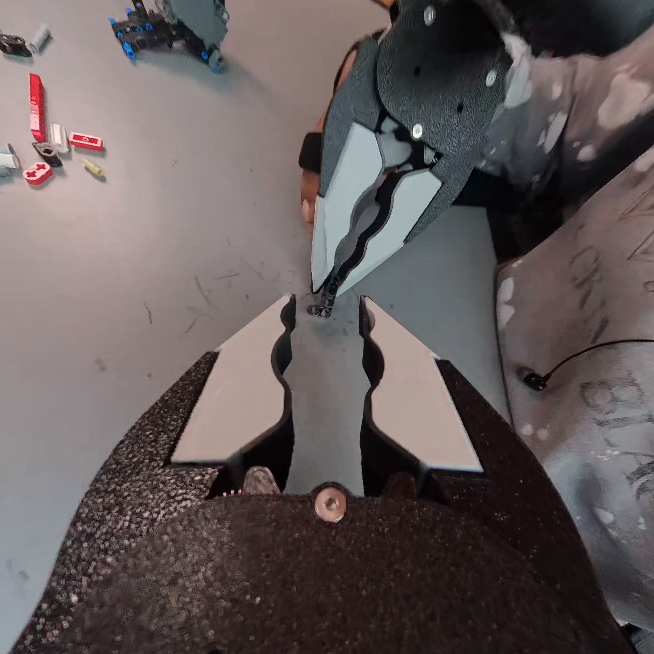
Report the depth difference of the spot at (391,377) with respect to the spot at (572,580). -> The spot at (391,377) is 40 mm farther back.
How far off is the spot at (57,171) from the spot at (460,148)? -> roughly 244 mm
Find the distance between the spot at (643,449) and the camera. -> Estimated at 164 mm.
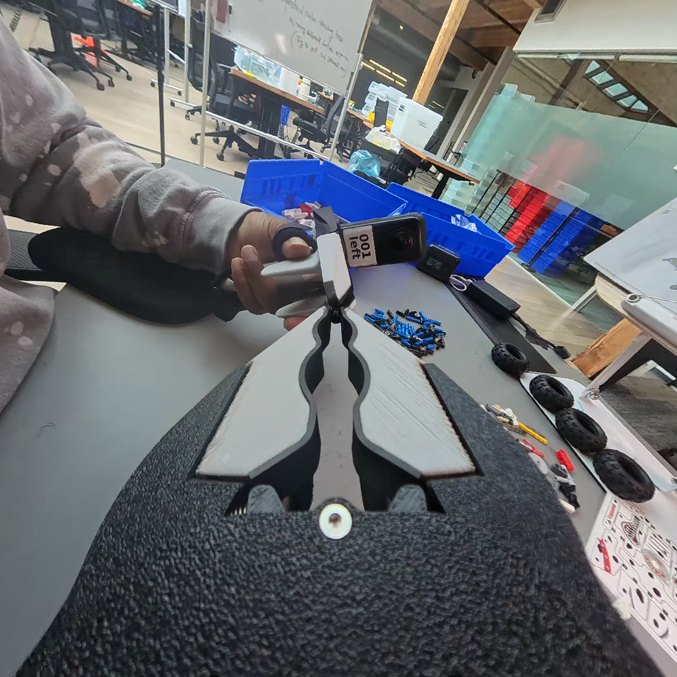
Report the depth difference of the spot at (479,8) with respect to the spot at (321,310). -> The spot at (479,8) is 4770 mm farther back.
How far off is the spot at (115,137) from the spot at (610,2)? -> roughly 6171 mm
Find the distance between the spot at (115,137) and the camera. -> Estimated at 304 mm.
